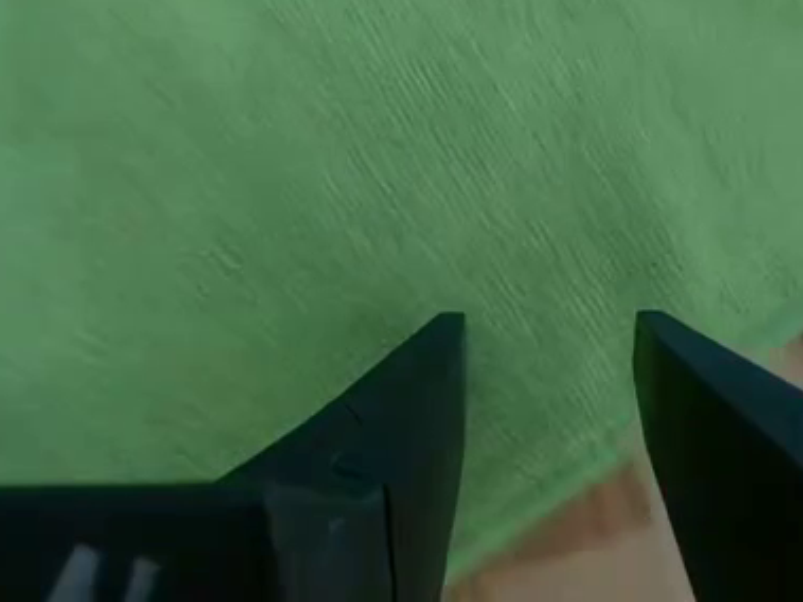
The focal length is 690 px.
**Question:** How much space is there between your fingertips and the green towel at 261,96? Answer in millimeters.
**Answer:** approximately 65 mm

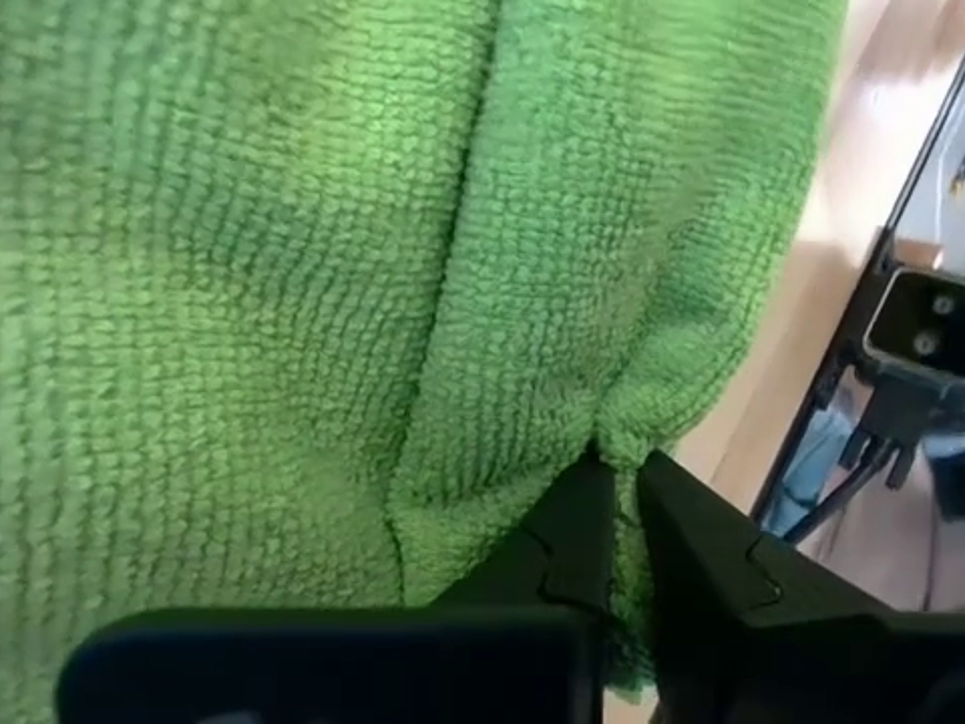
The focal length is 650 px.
**Question:** How much space is there between your fingertips and the green towel at 354,242? Answer in millimeters.
**Answer:** approximately 58 mm

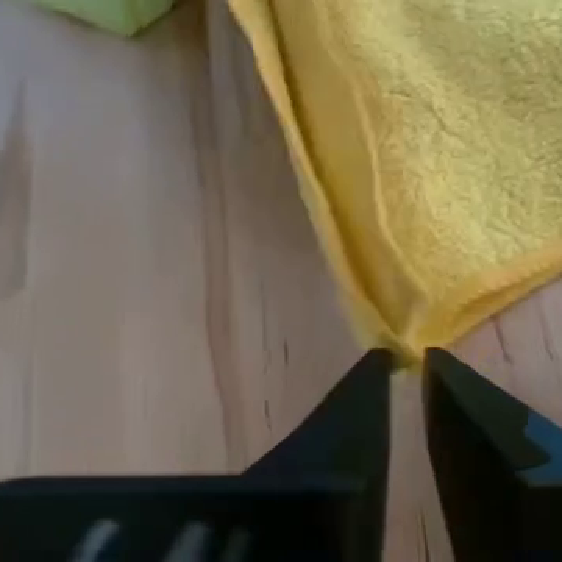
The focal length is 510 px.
**Question:** How much space is there between your fingertips and the yellow towel at 506,124? Answer in millimeters.
**Answer:** approximately 71 mm

